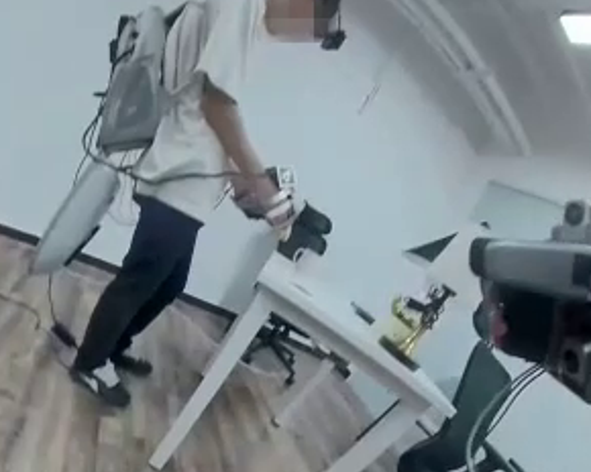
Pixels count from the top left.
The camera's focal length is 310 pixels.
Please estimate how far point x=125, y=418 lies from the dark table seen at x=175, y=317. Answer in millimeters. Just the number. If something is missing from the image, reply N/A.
N/A

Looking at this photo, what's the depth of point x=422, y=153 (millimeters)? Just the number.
2919

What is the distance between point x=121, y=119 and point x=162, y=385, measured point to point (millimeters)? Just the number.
1124

